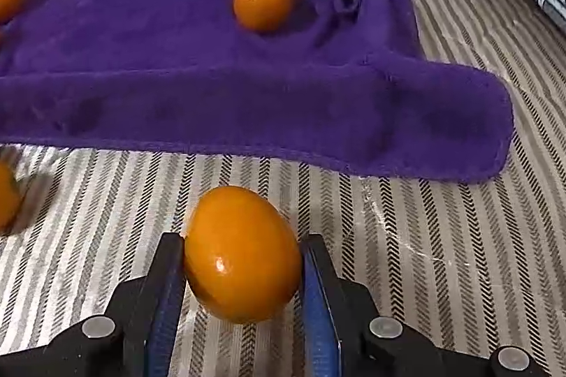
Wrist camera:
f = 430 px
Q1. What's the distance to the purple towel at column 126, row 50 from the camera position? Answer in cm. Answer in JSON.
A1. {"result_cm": 23.9}

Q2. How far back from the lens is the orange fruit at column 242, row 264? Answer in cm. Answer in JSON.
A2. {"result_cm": 10.2}

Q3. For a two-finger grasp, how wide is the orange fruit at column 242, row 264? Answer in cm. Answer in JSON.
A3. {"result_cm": 3.0}

